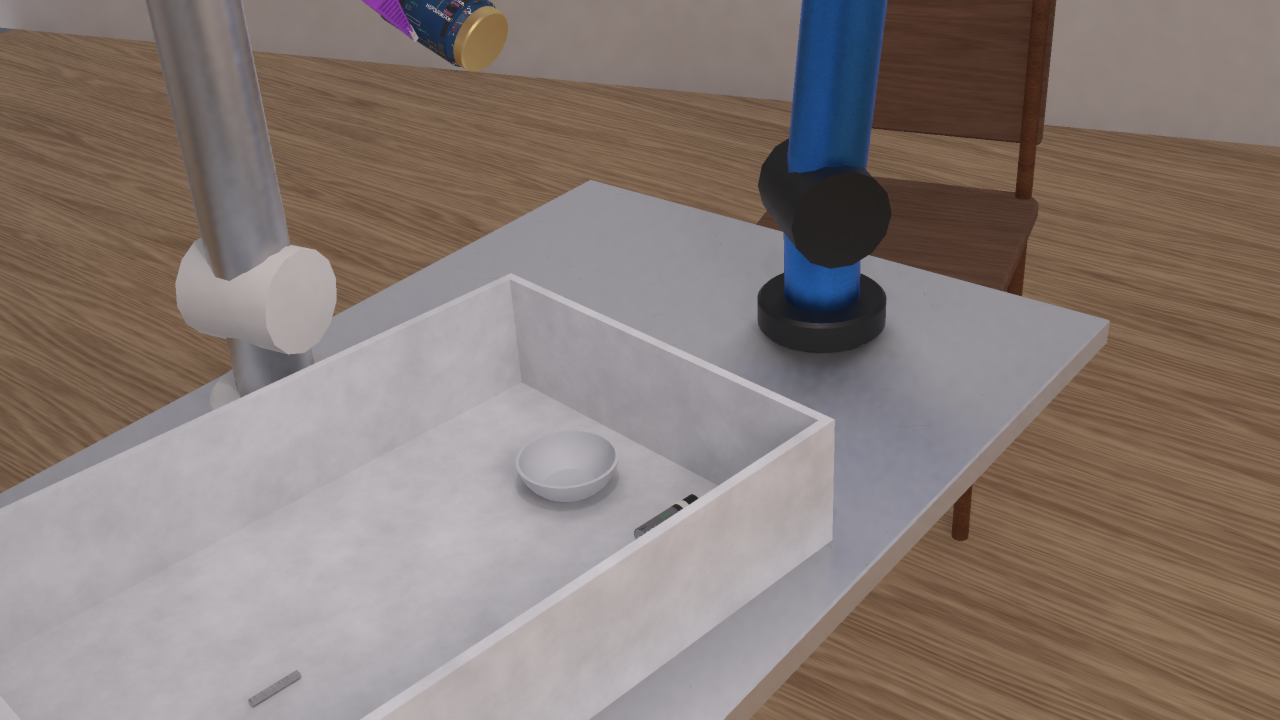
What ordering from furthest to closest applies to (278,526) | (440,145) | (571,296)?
(440,145)
(571,296)
(278,526)

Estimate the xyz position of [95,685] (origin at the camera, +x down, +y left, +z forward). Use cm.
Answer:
(24.7, 41.3, 104.9)

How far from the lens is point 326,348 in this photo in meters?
1.486

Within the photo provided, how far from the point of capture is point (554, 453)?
125.7cm

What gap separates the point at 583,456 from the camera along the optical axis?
125.7 cm

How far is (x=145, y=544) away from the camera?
1.145 meters

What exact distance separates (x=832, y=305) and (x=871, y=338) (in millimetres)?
54

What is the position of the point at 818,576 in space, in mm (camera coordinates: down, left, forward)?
(175, -144, 1118)

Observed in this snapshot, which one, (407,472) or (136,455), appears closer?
(136,455)

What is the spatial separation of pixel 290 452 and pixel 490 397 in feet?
0.741

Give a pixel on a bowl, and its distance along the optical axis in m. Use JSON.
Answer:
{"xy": [567, 464], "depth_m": 1.257}

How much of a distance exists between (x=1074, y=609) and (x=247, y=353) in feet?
4.636

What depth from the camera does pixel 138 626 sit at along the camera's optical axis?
3.627 feet

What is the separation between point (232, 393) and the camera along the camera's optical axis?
1.348 metres

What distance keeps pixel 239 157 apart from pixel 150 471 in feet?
0.929

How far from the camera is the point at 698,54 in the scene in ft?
13.819

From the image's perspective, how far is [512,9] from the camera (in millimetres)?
4392

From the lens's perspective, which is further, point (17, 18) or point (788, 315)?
point (17, 18)
